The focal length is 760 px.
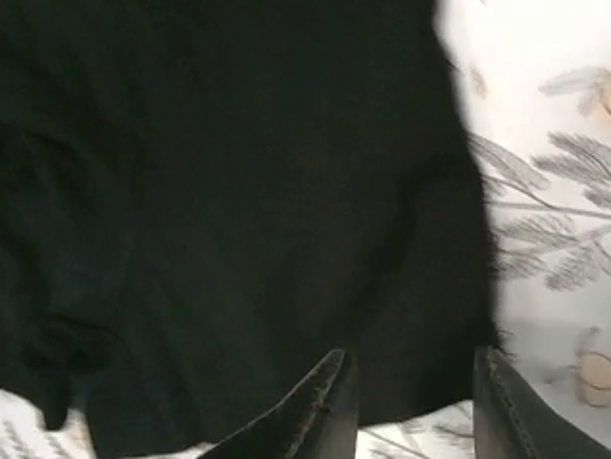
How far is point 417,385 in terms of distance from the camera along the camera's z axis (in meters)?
0.188

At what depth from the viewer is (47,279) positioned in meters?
0.281

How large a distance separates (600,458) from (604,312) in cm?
7.6

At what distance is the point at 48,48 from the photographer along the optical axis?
251 mm

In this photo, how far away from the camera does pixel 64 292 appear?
275 millimetres

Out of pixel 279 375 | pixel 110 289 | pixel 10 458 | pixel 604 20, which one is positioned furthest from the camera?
pixel 10 458

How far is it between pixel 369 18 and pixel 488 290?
68 mm

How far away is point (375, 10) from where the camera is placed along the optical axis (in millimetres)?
172

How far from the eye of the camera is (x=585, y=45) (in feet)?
0.475

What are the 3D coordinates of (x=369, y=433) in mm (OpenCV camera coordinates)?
(18, 58, 211)

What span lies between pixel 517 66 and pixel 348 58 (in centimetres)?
4.2

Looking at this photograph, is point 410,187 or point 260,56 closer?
point 410,187

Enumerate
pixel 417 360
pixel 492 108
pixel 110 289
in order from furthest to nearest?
pixel 110 289
pixel 417 360
pixel 492 108

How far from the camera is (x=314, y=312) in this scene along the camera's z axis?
205 millimetres

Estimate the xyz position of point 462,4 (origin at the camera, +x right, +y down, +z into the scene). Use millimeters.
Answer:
(34, -48, 161)

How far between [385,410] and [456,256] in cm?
5.0

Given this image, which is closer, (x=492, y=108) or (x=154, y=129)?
(x=492, y=108)

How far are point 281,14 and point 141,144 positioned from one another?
0.068m

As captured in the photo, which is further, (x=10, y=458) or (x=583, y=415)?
(x=10, y=458)

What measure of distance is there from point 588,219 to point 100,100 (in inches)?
6.07

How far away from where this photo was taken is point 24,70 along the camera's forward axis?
0.261 meters

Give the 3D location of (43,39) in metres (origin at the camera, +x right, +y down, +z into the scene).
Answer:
(-0.080, -0.059, 0.252)

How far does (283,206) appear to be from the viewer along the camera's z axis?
0.204m
